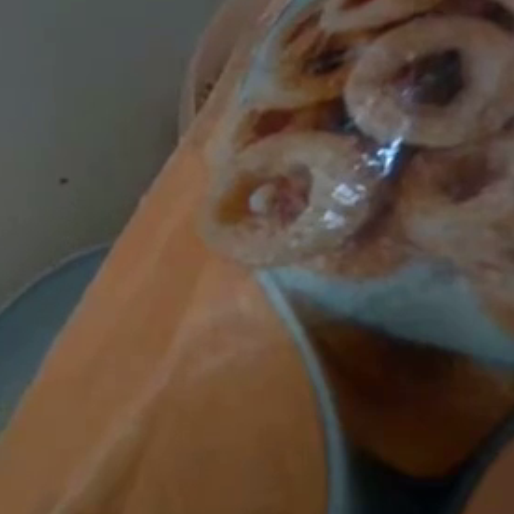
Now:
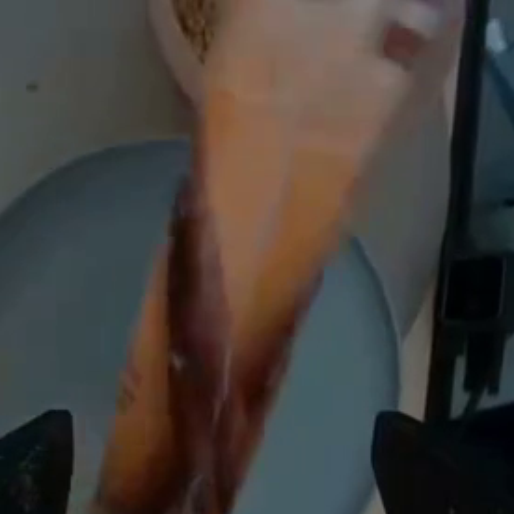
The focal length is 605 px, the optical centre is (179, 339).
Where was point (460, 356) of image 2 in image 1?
hidden
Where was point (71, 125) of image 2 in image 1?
[92, 217]
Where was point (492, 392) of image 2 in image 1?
hidden
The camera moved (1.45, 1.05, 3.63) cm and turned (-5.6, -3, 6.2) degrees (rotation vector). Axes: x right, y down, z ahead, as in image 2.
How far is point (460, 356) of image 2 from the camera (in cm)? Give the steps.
In image 1: hidden, so can't triangulate
Estimated depth ~ 39.2 cm
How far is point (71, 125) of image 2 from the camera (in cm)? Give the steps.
In image 1: (92, 217)
Lens distortion: small
Corrected for the turn = (92, 217) rotated by (5.6, 3, -6.2) degrees = (106, 164)
Parallax in y = 164 - 125 = 39 px
Pixels from centre = 164 - 339 = -175 px
Depth = (focal length * move down - pixels from centre * move ahead) / parallax = (605 * 1.05 - (-175) * 3.63) / 39 = (635.25 - (-635.25)) / 39 = 1270.5 / 39 = 32.6 cm
